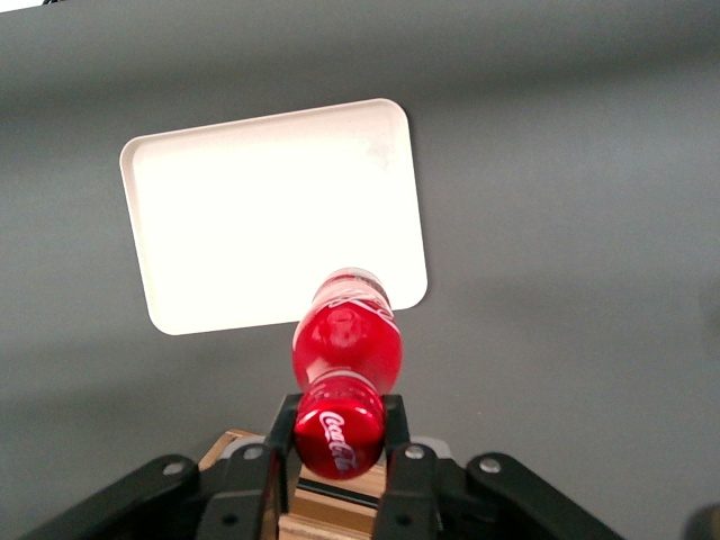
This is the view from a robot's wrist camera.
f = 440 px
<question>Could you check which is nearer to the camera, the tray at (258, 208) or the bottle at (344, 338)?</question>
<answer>The bottle</answer>
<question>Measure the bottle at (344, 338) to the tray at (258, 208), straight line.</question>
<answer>42.3 cm</answer>
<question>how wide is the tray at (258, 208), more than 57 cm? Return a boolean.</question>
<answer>False</answer>
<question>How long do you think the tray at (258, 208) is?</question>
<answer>37.8 cm</answer>
